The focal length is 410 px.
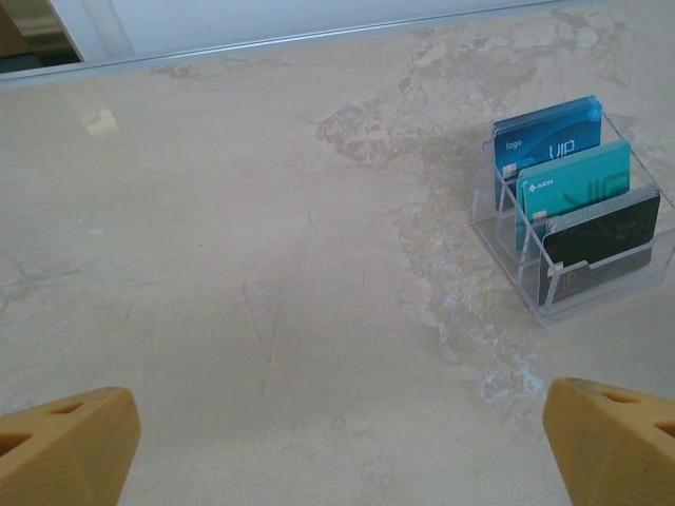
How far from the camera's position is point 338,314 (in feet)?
0.941

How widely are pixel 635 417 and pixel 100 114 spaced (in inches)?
18.49

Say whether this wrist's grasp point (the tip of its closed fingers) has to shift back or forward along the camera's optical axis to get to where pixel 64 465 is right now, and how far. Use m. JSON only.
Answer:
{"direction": "back", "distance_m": 0.022}

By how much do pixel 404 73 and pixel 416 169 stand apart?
0.136 meters

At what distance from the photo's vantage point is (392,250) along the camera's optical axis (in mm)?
313

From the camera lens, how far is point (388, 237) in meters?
0.320

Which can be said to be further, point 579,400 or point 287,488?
point 287,488

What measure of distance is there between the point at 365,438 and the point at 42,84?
0.477 meters

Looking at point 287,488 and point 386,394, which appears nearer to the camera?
point 287,488

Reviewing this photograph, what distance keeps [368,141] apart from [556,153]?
0.514 ft

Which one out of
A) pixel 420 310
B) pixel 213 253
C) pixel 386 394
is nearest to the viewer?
pixel 386 394

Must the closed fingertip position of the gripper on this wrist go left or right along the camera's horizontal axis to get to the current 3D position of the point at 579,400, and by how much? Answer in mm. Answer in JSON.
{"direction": "right", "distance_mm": 48}

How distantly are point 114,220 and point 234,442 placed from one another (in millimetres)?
205

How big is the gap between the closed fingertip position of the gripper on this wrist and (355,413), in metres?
0.172

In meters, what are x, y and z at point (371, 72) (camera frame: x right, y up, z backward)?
(0.041, 0.188, -0.431)

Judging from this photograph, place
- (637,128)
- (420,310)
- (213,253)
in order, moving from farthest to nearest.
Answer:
(637,128), (213,253), (420,310)

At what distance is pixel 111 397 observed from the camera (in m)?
0.086

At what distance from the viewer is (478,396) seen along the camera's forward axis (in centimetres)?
25.6

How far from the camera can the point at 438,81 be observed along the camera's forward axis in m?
0.420

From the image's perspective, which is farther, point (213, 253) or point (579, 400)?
point (213, 253)

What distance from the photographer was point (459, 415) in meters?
0.250

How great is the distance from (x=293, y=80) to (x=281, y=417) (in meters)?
0.330

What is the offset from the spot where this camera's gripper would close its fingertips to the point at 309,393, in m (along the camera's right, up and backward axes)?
(-0.016, -0.056, -0.165)

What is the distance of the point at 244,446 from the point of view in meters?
0.243

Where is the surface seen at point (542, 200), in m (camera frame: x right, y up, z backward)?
(0.139, 0.033, -0.271)

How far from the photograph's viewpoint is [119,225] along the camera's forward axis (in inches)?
13.07

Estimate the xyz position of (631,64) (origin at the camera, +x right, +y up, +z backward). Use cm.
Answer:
(31.5, 19.6, -42.9)
